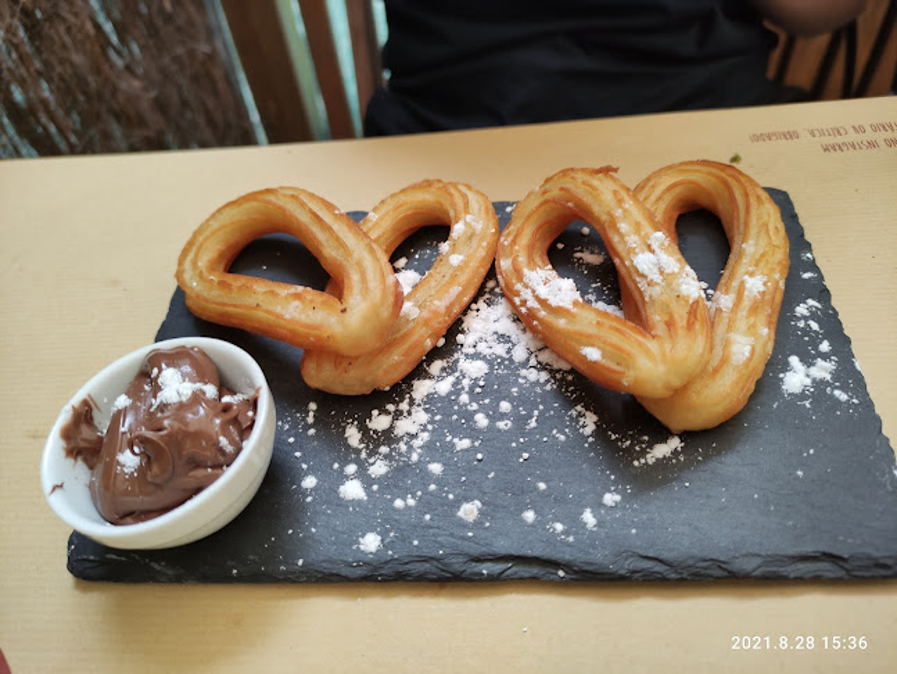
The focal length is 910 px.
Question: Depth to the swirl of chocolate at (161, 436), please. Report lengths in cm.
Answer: 27.9 cm

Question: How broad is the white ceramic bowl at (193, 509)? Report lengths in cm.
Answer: 7.6 cm

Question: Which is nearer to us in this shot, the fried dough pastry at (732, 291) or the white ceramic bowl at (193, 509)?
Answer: the white ceramic bowl

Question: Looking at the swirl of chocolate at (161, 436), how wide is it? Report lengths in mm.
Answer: 52 mm

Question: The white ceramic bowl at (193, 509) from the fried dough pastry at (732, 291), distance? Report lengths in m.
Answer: 0.196 m

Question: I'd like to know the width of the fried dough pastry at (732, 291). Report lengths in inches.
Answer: 2.2 in

